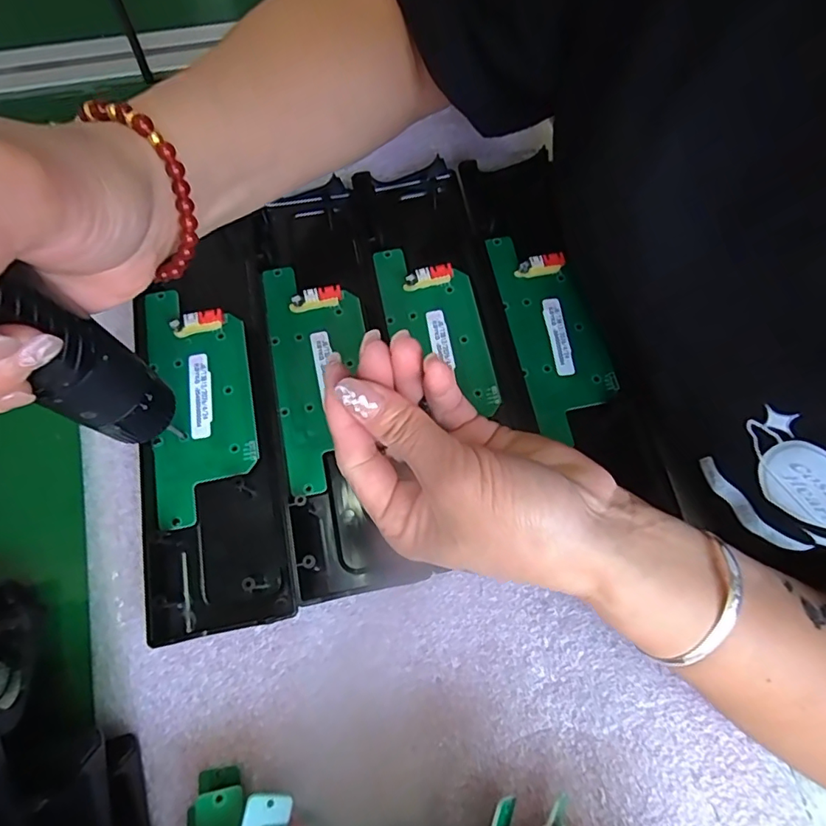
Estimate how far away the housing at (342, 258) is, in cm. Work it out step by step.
Edge pixels: (284, 199), (367, 592)
Actual span ~ 22.4 cm
Span in pixels = sqrt((367 - 284)**2 + (592 - 199)**2) = 402 px
Focal length ~ 510 px
Distance from the camera = focal length * actual span / span in pixels = 510 * 22.4 / 402 = 28.4 cm
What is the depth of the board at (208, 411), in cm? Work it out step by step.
Edge pixels: (173, 290), (191, 527)
Actual span ~ 13.2 cm
Span in pixels = sqrt((191 - 173)**2 + (527 - 290)**2) = 238 px
Distance from the camera = focal length * actual span / span in pixels = 510 * 13.2 / 238 = 28.3 cm
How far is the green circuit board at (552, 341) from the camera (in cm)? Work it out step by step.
Edge pixels: (509, 237), (569, 445)
Actual span ~ 12.7 cm
Span in pixels = sqrt((569 - 509)**2 + (445 - 237)**2) = 216 px
Distance from the camera = focal length * actual span / span in pixels = 510 * 12.7 / 216 = 30.0 cm
